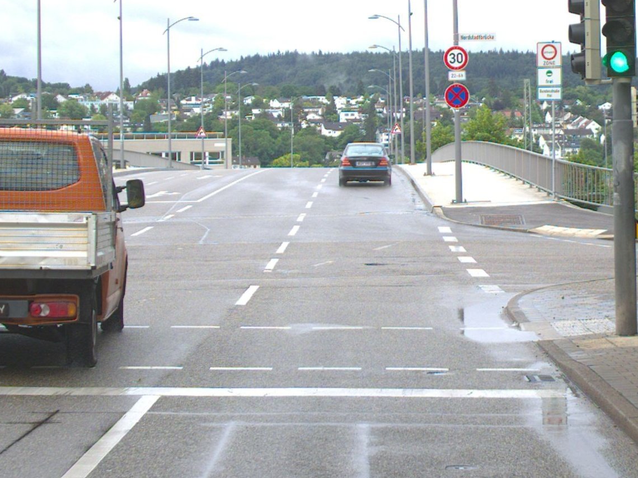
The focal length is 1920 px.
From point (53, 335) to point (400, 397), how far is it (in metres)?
3.18

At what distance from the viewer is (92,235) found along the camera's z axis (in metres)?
14.0

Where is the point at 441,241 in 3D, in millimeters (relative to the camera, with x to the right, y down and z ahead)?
(2274, 51, 35637)

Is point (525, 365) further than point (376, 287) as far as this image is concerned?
No

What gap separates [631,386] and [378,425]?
7.17 ft

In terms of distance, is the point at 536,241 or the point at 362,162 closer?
the point at 536,241

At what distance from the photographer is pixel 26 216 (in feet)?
53.0

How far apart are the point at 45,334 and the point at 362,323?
5.39 metres

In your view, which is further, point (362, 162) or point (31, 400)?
point (362, 162)

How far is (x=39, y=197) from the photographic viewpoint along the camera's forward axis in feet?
53.0

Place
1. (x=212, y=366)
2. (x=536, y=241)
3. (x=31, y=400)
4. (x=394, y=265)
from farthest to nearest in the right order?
(x=536, y=241), (x=394, y=265), (x=212, y=366), (x=31, y=400)

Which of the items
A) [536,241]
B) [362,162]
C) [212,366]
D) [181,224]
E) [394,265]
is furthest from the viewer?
[362,162]

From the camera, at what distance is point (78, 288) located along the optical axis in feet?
48.5

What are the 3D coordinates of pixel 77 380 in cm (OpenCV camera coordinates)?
(-177, 103, 1419)

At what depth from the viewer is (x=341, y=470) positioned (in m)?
10.1

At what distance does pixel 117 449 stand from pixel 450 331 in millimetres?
8529

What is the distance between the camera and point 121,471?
32.9ft

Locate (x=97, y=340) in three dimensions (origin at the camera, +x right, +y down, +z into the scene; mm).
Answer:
(-1699, 775, 14787)

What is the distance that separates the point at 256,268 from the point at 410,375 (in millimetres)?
14432

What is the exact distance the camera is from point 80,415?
41.0 feet

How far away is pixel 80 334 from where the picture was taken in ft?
48.4

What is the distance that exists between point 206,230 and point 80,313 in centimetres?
2362

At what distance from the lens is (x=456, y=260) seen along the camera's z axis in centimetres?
3084
